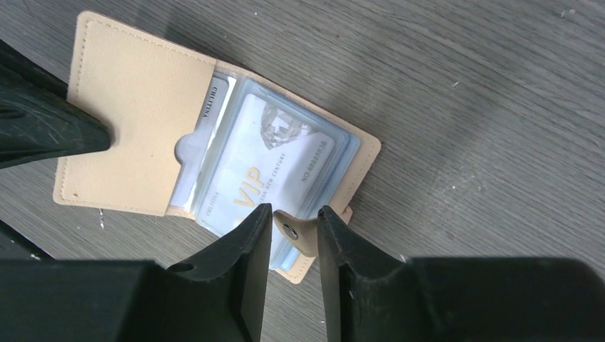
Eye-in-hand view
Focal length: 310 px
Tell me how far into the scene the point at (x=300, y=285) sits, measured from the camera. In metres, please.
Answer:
Around 0.199 m.
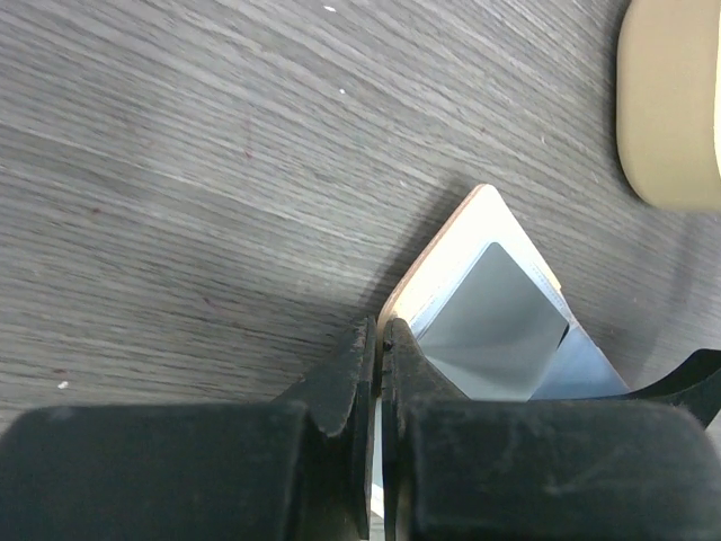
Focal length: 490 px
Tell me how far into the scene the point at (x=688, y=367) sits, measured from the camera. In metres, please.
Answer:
Around 0.205 m.
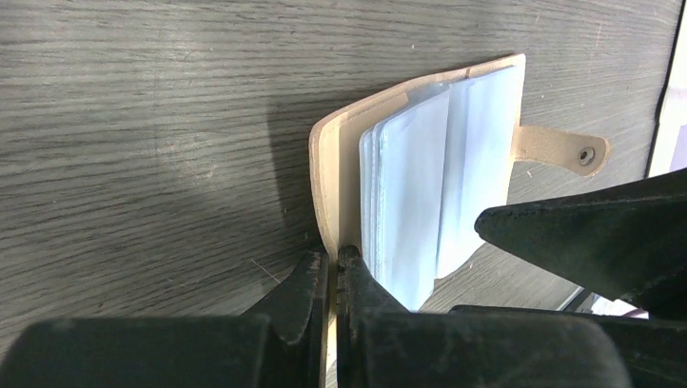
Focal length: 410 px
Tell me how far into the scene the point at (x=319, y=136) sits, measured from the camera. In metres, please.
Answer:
Around 0.123 m.
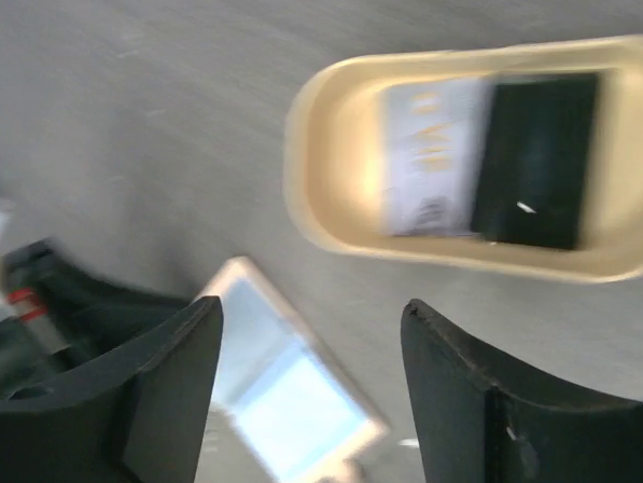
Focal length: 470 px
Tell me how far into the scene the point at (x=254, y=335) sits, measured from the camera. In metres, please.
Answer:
Around 0.343 m.
